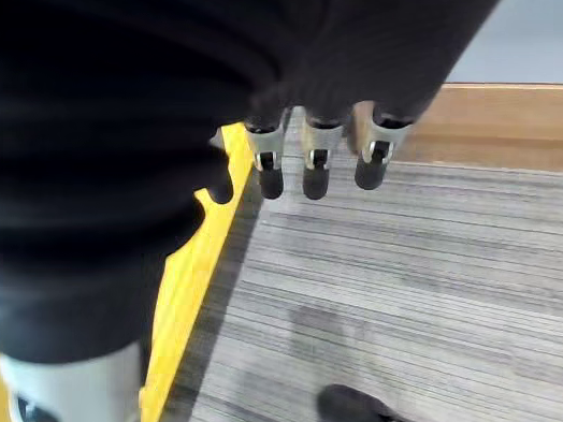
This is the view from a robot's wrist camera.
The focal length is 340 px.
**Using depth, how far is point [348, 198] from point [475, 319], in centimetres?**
26.9

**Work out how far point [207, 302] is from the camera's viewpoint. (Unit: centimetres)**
59.7

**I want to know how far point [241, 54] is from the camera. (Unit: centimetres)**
6.3

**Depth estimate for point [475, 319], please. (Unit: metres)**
0.500

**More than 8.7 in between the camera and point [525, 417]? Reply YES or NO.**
YES

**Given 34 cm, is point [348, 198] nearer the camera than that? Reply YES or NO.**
NO

